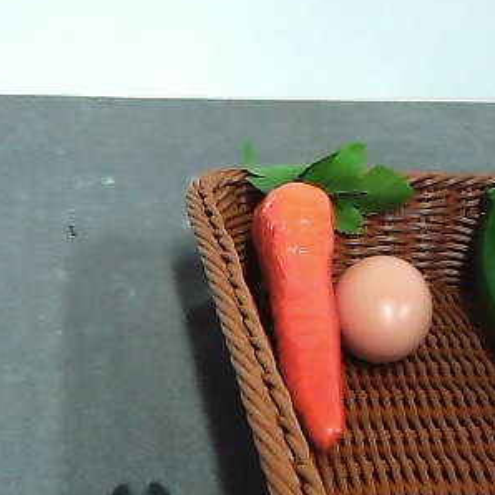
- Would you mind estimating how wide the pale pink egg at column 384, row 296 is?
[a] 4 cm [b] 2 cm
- a
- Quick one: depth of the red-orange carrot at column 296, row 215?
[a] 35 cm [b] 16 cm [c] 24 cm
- a
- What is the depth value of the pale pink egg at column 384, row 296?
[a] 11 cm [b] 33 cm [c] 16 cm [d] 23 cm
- b
